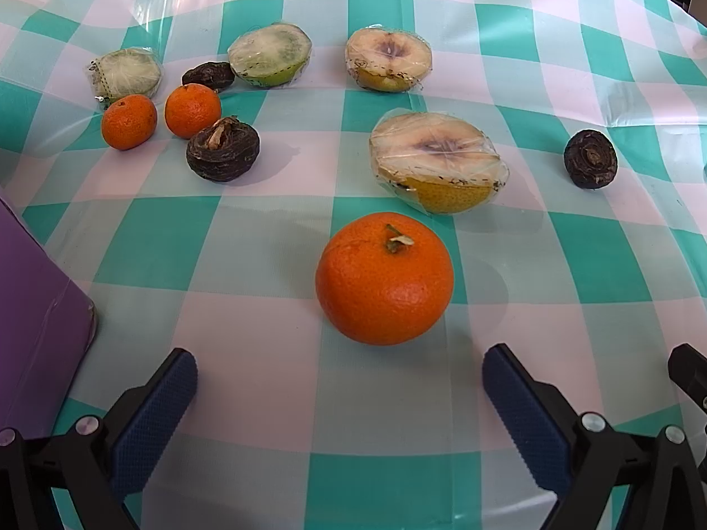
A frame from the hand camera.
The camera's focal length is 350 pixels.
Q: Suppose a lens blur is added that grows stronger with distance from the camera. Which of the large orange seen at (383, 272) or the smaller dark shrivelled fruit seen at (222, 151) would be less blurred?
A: The large orange
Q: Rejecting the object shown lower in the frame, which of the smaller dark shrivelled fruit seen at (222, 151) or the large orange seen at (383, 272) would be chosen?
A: The smaller dark shrivelled fruit
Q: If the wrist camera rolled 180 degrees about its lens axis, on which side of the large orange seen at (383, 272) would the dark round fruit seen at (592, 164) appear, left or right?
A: Left
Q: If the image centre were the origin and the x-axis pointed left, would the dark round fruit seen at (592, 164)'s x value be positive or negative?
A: Negative
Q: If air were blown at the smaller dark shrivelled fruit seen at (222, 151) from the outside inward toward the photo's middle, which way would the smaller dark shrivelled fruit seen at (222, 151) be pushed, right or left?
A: Right
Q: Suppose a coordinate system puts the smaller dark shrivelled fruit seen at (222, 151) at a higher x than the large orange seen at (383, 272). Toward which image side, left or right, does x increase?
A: Left
